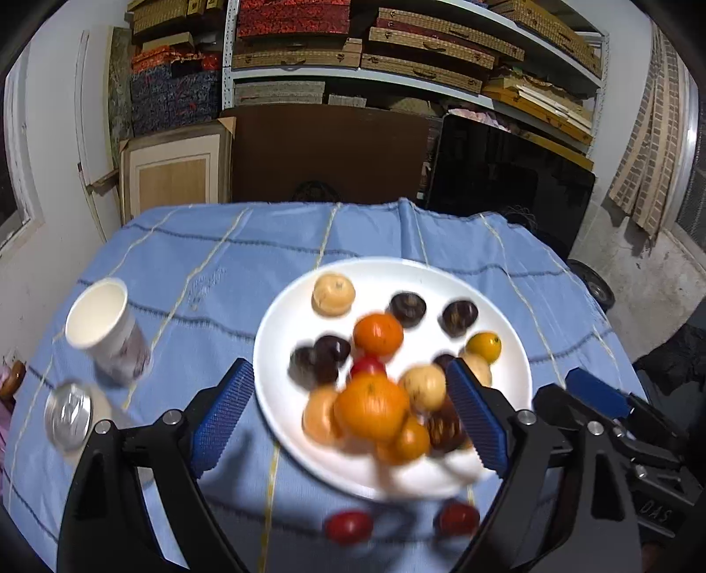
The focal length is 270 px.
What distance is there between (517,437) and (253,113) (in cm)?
123.3

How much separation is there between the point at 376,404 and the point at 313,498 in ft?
0.31

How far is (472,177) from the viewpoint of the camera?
101.1 cm

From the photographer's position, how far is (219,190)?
3.305 ft

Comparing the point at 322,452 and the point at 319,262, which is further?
the point at 319,262

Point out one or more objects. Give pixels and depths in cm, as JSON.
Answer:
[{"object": "plate", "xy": [512, 334], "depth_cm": 24.6}]

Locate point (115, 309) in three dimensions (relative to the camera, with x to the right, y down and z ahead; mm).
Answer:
(-187, 15, 157)

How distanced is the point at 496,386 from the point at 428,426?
9.7 centimetres

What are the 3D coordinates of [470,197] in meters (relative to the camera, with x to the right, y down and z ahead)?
(0.538, -0.413, 1.065)

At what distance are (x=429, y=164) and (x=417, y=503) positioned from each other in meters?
1.21

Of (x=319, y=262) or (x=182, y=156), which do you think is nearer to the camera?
(x=319, y=262)

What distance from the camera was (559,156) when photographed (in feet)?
2.90

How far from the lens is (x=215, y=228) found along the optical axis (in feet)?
1.32

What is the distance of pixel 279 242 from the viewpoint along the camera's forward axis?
383 mm

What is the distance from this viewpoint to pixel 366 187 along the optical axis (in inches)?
44.26

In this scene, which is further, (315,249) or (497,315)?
(315,249)

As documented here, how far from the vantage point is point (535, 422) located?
0.06m

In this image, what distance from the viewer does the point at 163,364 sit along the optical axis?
21.4 centimetres
